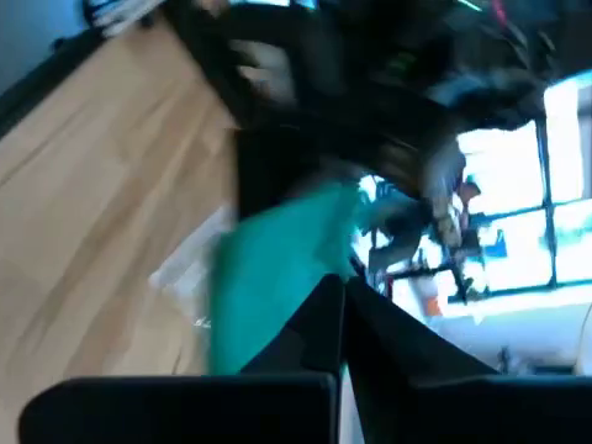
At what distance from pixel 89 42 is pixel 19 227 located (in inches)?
8.22

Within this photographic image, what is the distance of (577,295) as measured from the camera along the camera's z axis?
10.742 feet

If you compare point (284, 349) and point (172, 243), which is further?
point (172, 243)

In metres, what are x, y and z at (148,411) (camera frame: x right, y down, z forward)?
(-0.013, 0.017, 0.036)

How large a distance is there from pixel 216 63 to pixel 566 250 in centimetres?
346.6

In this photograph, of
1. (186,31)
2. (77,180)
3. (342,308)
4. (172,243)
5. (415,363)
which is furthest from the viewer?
(186,31)

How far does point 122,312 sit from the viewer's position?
0.370m

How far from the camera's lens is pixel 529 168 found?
2.923 m

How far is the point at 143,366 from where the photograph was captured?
37.7cm

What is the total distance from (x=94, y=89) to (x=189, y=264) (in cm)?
20.5

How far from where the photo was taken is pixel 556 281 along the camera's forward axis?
3267mm

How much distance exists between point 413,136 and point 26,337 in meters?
0.301

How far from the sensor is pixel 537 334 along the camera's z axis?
3543mm

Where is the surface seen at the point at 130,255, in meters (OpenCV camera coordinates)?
(-0.161, 0.033, 0.392)

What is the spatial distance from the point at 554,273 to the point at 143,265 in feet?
12.062

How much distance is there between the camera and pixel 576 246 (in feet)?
10.167

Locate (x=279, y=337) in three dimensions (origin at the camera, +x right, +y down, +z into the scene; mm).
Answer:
(-3, 20, 71)

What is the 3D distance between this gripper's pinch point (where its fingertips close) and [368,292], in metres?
0.016

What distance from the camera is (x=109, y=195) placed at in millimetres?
386

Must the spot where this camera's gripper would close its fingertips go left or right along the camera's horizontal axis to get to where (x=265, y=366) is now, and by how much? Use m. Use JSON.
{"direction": "left", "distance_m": 0.018}

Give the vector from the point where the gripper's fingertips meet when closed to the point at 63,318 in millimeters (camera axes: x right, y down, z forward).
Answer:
(-199, 59, 213)

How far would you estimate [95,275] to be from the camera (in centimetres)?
35.4

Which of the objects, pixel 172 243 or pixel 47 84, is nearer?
pixel 47 84

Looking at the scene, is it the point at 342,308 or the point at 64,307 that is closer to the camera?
the point at 342,308

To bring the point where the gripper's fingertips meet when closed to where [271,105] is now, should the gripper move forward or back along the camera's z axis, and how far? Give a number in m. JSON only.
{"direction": "forward", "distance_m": 0.090}

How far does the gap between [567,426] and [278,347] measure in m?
0.042

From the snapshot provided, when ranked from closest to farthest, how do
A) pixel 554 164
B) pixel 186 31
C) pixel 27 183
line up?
pixel 27 183
pixel 186 31
pixel 554 164
